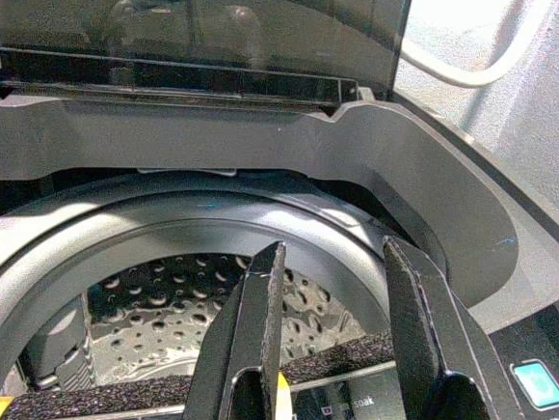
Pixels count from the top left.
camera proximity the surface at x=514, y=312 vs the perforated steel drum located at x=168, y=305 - The surface at x=514, y=312.
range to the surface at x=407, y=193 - 365 millimetres.
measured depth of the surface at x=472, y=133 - 685 millimetres.
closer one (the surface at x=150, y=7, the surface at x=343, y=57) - The surface at x=150, y=7.
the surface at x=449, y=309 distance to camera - 77 millimetres.
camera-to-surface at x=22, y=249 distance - 353 millimetres.
